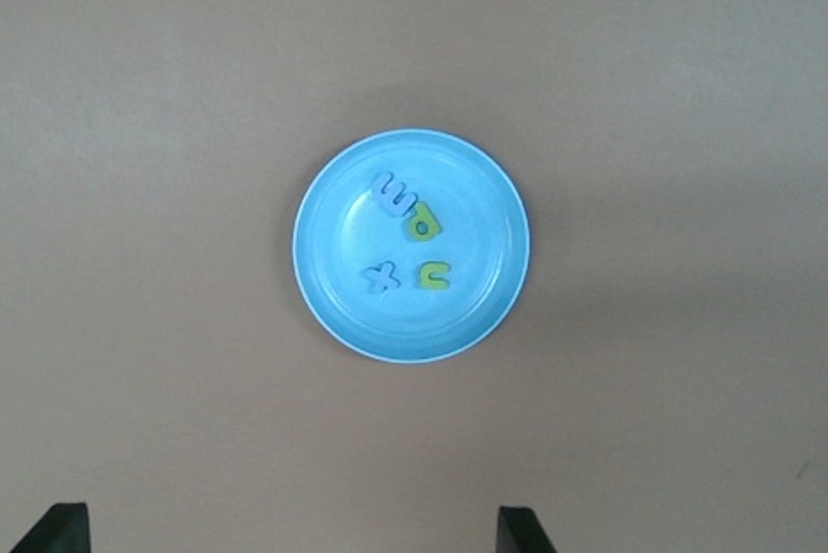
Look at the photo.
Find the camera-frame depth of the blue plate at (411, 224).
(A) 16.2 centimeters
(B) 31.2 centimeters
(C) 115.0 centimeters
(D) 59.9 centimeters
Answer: D
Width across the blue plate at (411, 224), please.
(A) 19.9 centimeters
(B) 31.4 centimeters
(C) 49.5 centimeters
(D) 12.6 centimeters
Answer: A
